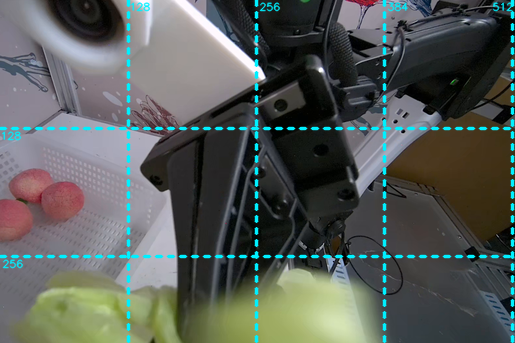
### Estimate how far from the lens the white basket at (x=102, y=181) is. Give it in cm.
44.6

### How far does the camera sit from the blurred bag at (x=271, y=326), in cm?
6.4

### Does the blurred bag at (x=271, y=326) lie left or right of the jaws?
right

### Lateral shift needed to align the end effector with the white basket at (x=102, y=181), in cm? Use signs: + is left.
25.4

